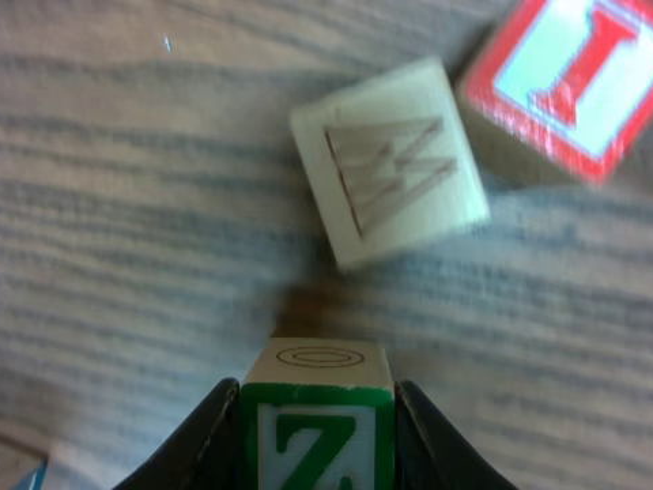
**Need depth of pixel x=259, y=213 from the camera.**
11.2 cm

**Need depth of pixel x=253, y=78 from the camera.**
10.9 cm

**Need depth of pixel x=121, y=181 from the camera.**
11.3 cm

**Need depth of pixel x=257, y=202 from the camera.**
11.1 cm

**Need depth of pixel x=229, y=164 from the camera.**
11.1 cm

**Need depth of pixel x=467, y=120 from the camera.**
8.4 cm

